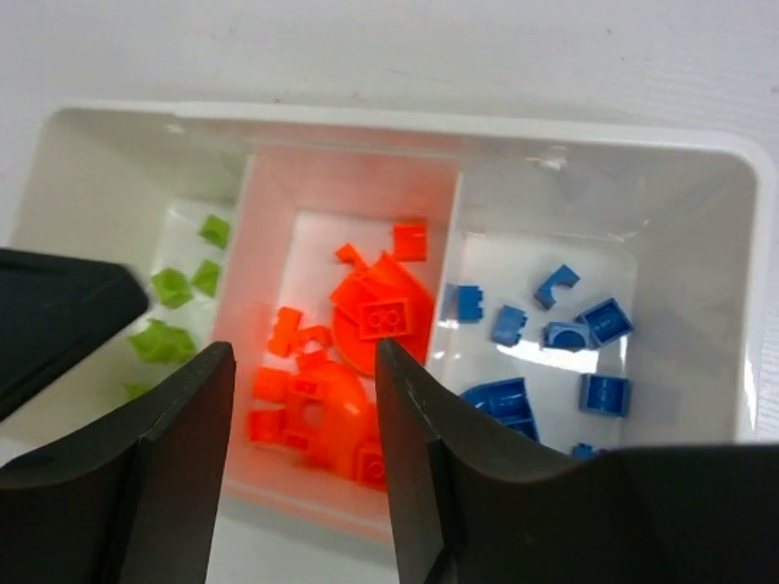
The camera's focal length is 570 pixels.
Facing the camera, which way do I nudge the dark blue lego located at (609, 324) so it gets nearer the tiny blue brick located at (468, 295), my left or right?
Answer:
Right
If air were blown at the dark blue lego located at (609, 324) from the photo's middle outward, which way would the dark blue lego located at (609, 324) be pushed, left or right?
Answer:
Right
